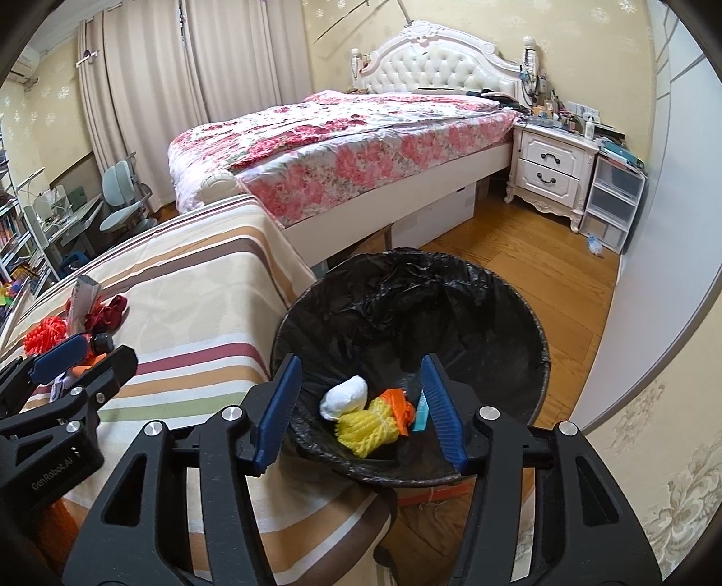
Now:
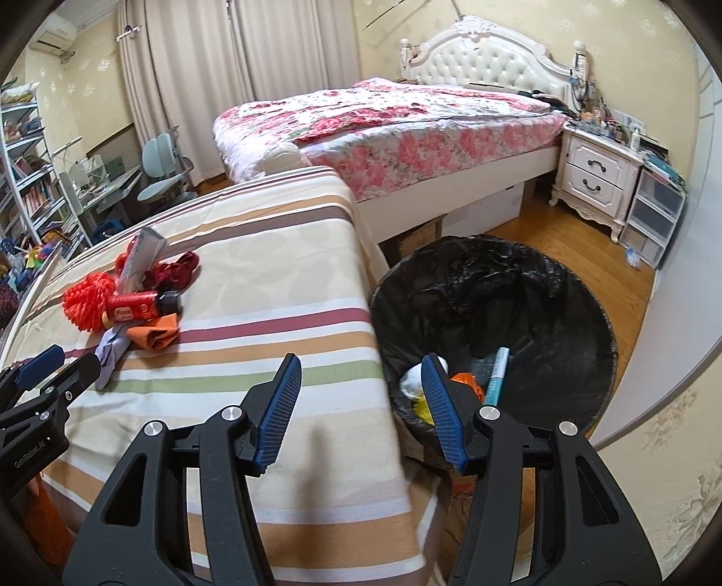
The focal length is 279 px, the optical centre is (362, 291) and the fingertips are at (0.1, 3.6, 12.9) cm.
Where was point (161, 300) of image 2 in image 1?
[95, 341]
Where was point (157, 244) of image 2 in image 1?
[91, 290]
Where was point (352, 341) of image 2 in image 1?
[229, 374]
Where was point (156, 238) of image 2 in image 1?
[90, 285]
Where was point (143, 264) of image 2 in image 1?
[83, 309]
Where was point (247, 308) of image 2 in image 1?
[158, 345]
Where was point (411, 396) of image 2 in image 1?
[330, 418]
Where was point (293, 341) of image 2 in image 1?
[187, 376]
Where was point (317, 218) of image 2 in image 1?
[226, 253]
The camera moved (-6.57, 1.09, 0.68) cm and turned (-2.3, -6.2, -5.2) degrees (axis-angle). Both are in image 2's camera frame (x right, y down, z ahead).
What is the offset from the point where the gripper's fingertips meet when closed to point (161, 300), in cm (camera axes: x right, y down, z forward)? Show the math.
Match in image 1: (95, 341)
Lens distortion: too large to triangulate
Estimated depth ~ 18.1 cm
Right of the camera ~ -16.1 cm
Down from the camera ~ 0.7 cm
From the fingertips = (right, down, depth) - fingertips = (-16.1, 0.7, 18.1) - (0.1, 3.6, 12.9) = (-16.2, -2.9, 5.2) cm
Would the fingertips close on that exact spot? no
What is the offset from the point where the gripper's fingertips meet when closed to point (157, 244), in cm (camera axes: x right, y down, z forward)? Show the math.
Match in image 1: (91, 290)
Lens distortion: too large to triangulate
Estimated depth ~ 20.6 cm
Right of the camera ~ -19.2 cm
Down from the camera ~ -4.4 cm
From the fingertips = (right, down, depth) - fingertips = (-19.2, -4.4, 20.6) - (0.1, 3.6, 12.9) = (-19.3, -8.0, 7.7) cm
Would the fingertips close on that exact spot? no
